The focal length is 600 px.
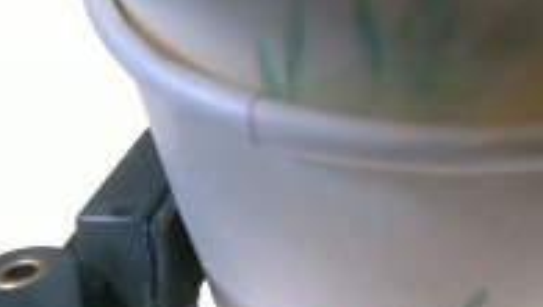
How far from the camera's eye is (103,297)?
7.1 centimetres

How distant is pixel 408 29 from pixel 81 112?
252 millimetres

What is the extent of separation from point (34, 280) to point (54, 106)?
0.233m

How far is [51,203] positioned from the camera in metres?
0.237

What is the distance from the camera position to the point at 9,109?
283 mm

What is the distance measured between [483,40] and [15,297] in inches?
1.98

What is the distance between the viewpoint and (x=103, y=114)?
27.5 cm

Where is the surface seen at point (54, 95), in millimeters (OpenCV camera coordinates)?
(-99, -28, 289)

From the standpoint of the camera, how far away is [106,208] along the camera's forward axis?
72 mm

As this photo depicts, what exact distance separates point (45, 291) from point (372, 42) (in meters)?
0.041

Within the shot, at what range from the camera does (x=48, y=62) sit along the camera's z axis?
12.22 inches

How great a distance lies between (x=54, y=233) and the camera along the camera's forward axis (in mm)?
226

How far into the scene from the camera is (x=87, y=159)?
254 mm

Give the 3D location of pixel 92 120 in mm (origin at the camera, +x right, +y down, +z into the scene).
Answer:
(-77, -15, 273)

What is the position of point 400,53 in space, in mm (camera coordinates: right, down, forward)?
(10, -8, 45)

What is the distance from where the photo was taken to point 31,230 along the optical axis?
0.228 metres
